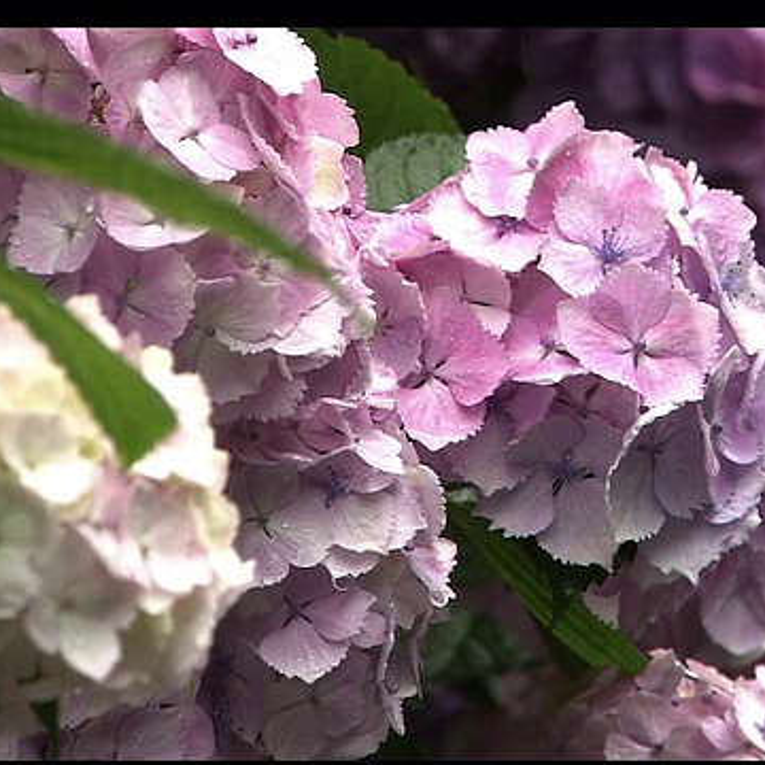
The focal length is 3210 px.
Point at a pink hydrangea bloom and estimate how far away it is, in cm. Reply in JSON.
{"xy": [642, 334], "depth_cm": 86.6}
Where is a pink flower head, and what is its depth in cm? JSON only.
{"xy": [600, 213], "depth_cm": 87.9}
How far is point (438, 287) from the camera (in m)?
0.885
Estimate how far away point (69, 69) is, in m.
0.856
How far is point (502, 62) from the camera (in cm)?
121.9
